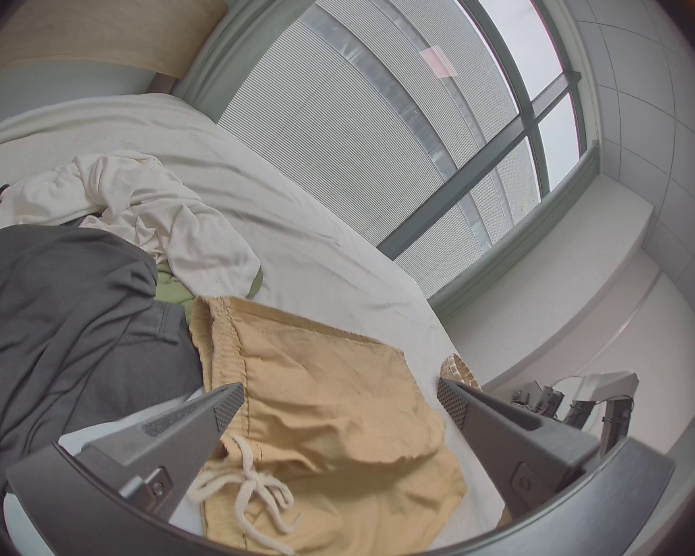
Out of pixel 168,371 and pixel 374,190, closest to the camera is pixel 168,371.
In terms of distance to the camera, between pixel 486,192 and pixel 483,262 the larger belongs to pixel 483,262.
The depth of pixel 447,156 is 123 cm.
